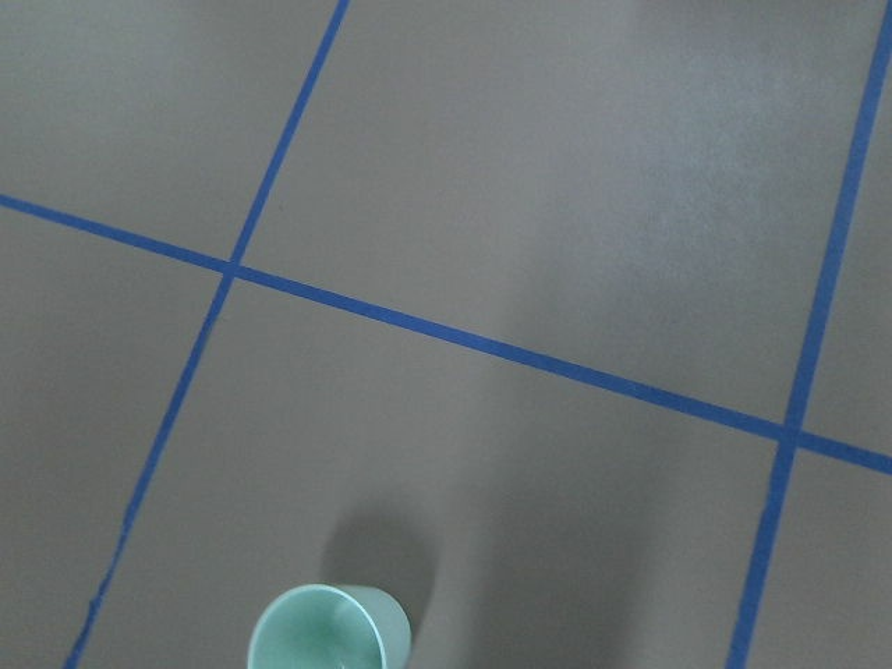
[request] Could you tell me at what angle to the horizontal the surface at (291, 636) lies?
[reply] 85 deg.
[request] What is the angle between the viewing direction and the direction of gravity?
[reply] 19 deg.
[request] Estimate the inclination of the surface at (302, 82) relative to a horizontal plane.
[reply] 0 deg.
